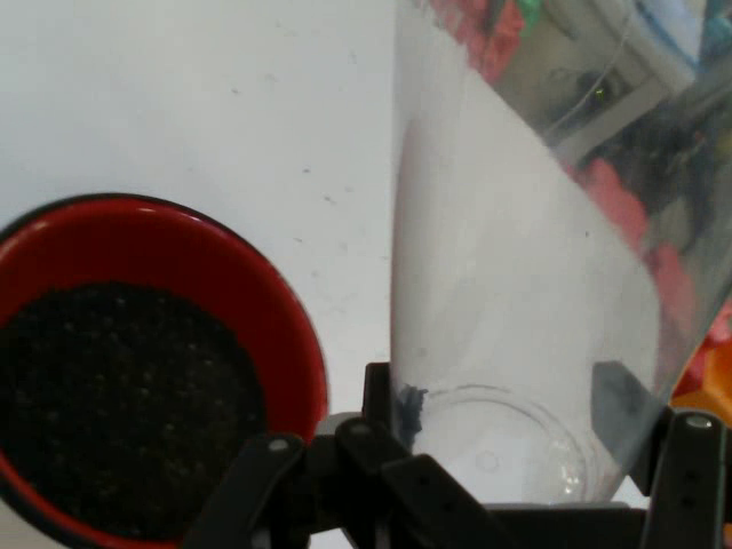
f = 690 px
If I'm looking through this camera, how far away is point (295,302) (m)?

0.336

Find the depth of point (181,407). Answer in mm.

290

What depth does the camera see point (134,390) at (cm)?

28.3

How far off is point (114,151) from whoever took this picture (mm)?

387

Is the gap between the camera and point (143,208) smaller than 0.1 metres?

nope

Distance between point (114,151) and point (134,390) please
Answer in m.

0.162

